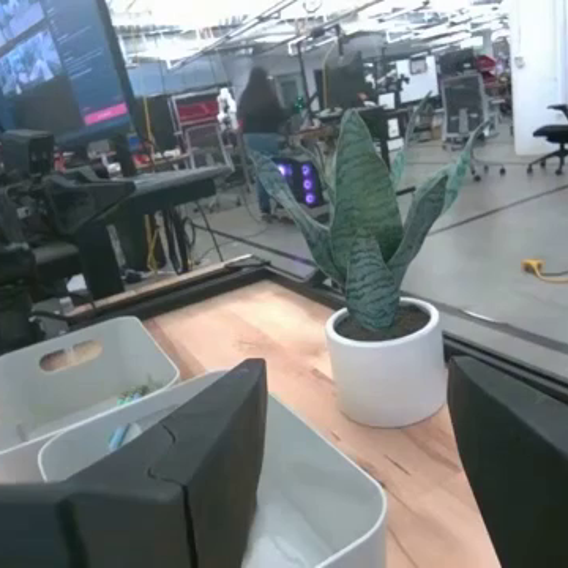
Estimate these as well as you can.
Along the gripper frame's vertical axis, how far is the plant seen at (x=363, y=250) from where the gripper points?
4.8cm down

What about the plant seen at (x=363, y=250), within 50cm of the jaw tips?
Yes

